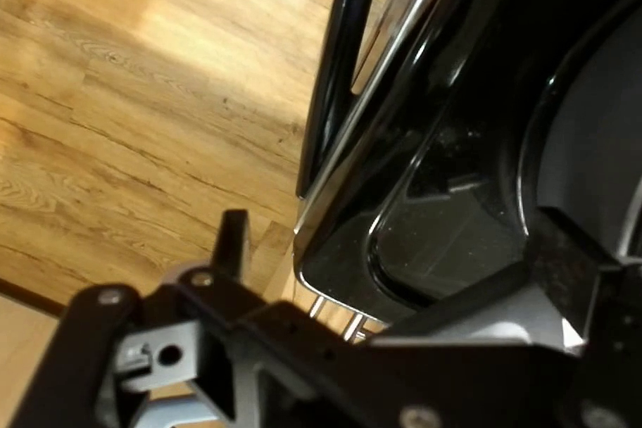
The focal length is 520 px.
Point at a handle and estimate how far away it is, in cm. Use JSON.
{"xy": [338, 80], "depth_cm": 30.1}
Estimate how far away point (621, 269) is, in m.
0.125
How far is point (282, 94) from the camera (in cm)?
113.2
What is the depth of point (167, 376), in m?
0.115
